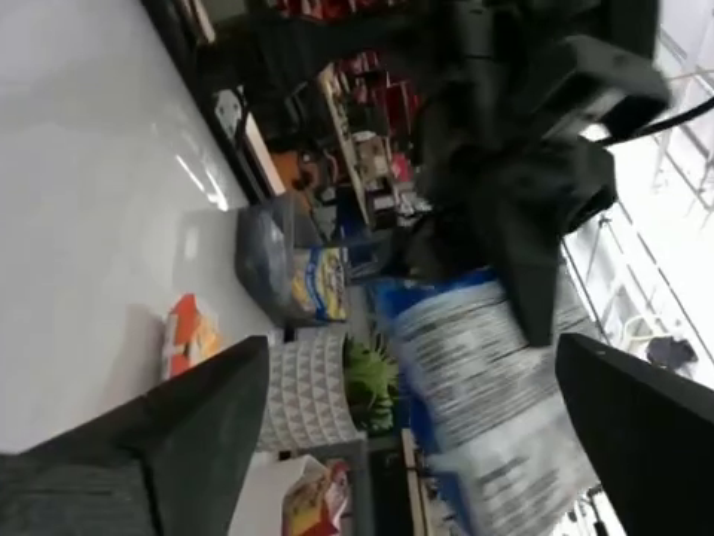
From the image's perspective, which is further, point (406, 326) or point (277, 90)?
point (277, 90)

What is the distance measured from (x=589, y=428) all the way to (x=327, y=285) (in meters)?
0.671

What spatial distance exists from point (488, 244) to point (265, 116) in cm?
313.5

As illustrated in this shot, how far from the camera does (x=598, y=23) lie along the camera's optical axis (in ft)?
0.864

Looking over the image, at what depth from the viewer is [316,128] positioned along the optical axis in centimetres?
333.3

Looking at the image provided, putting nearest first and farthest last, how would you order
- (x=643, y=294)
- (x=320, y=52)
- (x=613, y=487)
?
(x=613, y=487) → (x=320, y=52) → (x=643, y=294)

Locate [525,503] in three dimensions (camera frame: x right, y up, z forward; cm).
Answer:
(6.4, -8.9, 17.9)

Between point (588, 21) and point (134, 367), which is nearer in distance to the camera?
point (588, 21)

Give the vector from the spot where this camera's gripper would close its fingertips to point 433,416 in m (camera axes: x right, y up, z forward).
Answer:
(0.017, -0.037, 0.073)

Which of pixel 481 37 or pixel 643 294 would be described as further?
pixel 643 294

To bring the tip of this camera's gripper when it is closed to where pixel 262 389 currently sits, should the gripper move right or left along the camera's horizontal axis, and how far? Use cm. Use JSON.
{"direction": "left", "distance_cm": 3.2}

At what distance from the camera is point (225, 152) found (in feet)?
2.134

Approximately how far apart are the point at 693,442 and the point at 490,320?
13.4 centimetres

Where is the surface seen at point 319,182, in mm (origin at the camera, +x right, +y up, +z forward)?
(-252, 573, 3233)

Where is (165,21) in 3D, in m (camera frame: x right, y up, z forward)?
(-0.206, 0.265, 0.519)

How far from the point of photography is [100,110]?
39.6 centimetres

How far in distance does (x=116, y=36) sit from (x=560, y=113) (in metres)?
0.417

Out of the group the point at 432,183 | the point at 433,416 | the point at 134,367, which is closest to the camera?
the point at 433,416

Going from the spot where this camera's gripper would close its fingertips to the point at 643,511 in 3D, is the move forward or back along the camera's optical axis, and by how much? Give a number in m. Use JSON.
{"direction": "back", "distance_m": 0.031}

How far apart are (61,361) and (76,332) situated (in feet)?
0.077

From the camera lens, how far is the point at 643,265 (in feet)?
14.808

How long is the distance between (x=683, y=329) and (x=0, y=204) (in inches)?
195.28

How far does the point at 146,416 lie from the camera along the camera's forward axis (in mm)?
68

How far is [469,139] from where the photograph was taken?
0.231 metres

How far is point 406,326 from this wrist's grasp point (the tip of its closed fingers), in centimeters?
8.6

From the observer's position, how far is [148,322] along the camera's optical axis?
407 mm

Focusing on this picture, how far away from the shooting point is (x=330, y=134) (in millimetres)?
3386
